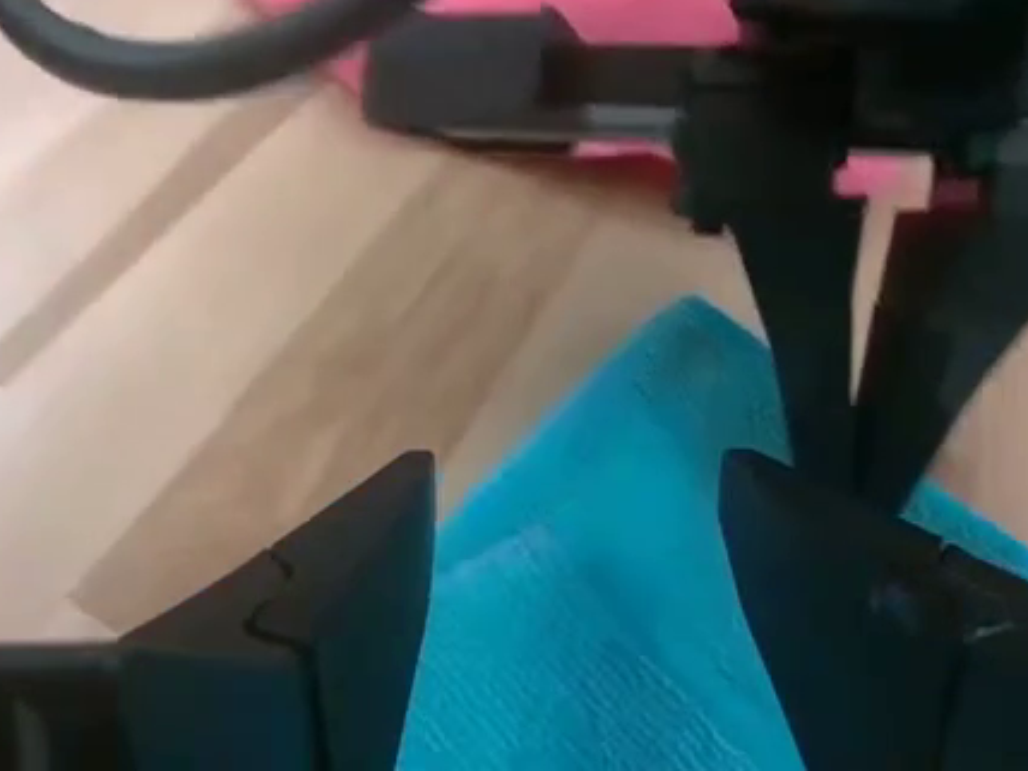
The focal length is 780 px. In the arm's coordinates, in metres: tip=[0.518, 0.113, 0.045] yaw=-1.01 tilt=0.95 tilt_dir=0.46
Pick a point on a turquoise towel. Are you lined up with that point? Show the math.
Turquoise towel: pixel (589, 671)
Spot straight below the gripper: (519, 585)
Error right in the picture ≈ 0.013 m
Error up in the picture ≈ -0.017 m
Picture right, in the arm's axes = (cos(yaw), sin(yaw)) = (cos(-1.01), sin(-1.01)) = (0.532, -0.847)
Picture up, in the arm's axes = (-sin(yaw), cos(yaw)) = (0.847, 0.532)
Move = error right * picture right + error up * picture up = 0.013 * (0.532, -0.847) + (-0.017) * (0.847, 0.532) = (-0.007, -0.020) m
Goal = tip + move = (0.518, 0.113) + (-0.007, -0.020) = (0.511, 0.093) m
Distance to move = sqrt((-0.007)^2 + (-0.020)^2) = 0.021 m
Lined up (within 0.02 m)? 0.021 >= 0.02, so no
